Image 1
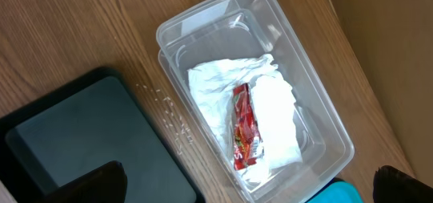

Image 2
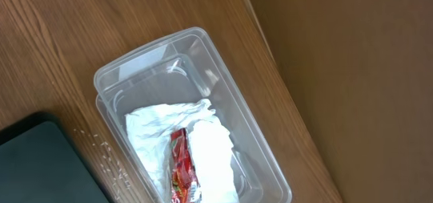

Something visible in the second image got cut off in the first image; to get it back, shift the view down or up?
up
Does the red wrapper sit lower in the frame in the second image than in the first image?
yes
